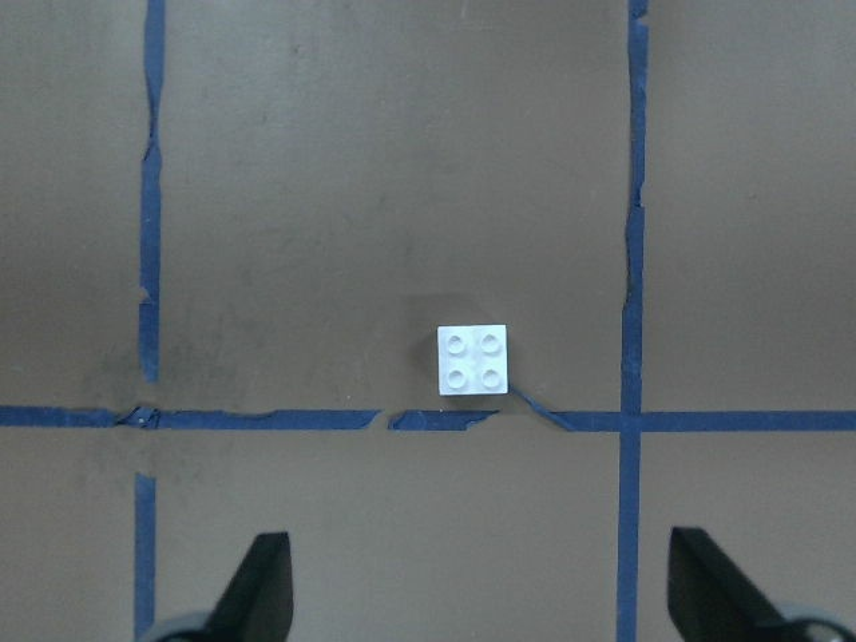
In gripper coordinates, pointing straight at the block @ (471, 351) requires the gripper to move up.
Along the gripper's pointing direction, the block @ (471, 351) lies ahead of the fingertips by 0.126 m.
